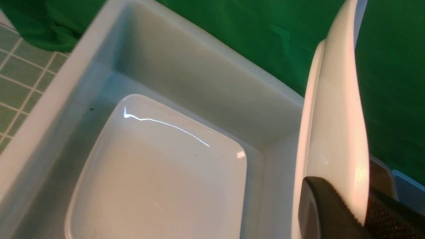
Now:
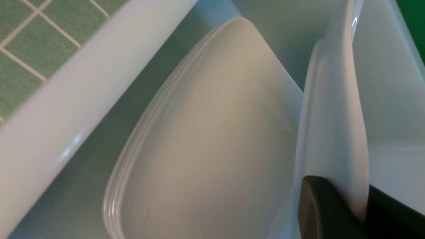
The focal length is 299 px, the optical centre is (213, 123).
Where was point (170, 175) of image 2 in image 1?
[102, 203]
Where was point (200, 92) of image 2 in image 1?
[112, 147]
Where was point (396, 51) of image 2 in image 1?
[239, 76]
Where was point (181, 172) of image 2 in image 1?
[110, 199]
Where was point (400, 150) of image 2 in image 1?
[291, 136]
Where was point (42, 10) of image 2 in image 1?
[6, 133]
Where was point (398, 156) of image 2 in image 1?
[291, 141]
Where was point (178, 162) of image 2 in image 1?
[106, 194]
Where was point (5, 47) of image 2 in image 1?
out of view
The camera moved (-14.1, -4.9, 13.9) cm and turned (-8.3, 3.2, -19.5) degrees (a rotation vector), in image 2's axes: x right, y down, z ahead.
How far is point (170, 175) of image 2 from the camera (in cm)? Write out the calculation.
In image 1: (102, 203)
Lens distortion: small
Without the rotation = (102, 203) rotated by (8.3, -3.2, 19.5) degrees = (72, 116)
Parallax in x = 72 - 170 = -98 px
Pixels from centre = 72 - 213 = -141 px
Depth = (focal length * move right - pixels from centre * move ahead) / parallax = (299 * (-14.1) - (-141) * 13.9) / (-98) = (-4215.9 - (-1959.9)) / (-98) = -2256 / (-98) = 23.0 cm
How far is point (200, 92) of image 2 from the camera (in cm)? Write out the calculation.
In image 1: (112, 147)
Lens distortion: small
Without the rotation = (112, 147) rotated by (8.3, -3.2, 19.5) degrees = (98, 65)
Parallax in x = 98 - 200 = -102 px
Pixels from centre = 98 - 213 = -115 px
Depth = (focal length * move right - pixels from centre * move ahead) / parallax = (299 * (-14.1) - (-115) * 13.9) / (-102) = (-4215.9 - (-1598.5)) / (-102) = -2617.4 / (-102) = 25.7 cm
